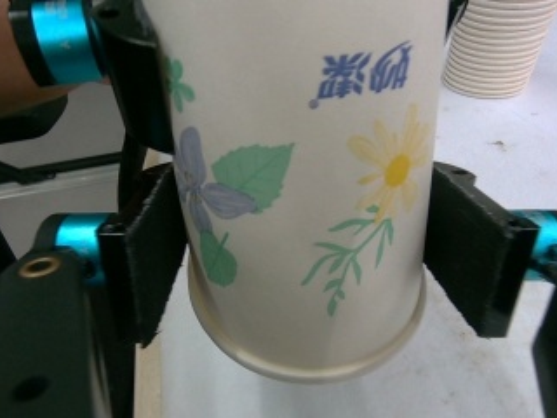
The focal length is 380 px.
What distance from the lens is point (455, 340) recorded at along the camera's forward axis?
0.589ft

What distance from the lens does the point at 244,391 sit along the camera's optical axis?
17.1 centimetres

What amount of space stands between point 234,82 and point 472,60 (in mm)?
336

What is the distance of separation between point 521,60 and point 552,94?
1.85 inches

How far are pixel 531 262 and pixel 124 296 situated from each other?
0.082 meters

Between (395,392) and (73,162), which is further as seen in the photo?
(73,162)

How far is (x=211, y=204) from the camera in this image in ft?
0.255

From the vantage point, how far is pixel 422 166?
0.258ft

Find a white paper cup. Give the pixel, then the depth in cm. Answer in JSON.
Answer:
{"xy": [296, 175], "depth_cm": 6.9}

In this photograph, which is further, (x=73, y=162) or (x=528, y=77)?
(x=73, y=162)

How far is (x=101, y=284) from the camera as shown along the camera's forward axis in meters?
0.075

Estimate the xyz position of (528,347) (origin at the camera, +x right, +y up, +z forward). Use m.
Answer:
(0.114, -0.063, 0.175)

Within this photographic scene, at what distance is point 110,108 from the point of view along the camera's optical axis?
1.889 metres

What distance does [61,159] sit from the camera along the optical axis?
1578mm

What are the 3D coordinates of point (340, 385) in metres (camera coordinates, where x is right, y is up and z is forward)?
(0.027, -0.079, 0.170)

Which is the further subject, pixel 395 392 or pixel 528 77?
pixel 528 77

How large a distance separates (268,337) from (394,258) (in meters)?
0.035

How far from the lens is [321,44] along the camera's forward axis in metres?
0.058
